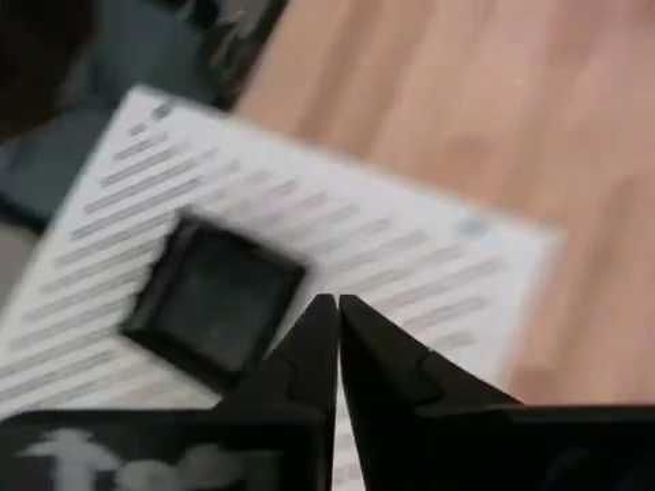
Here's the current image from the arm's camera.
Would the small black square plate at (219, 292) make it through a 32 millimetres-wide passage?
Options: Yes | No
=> No
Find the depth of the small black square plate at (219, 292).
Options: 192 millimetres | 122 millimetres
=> 192 millimetres
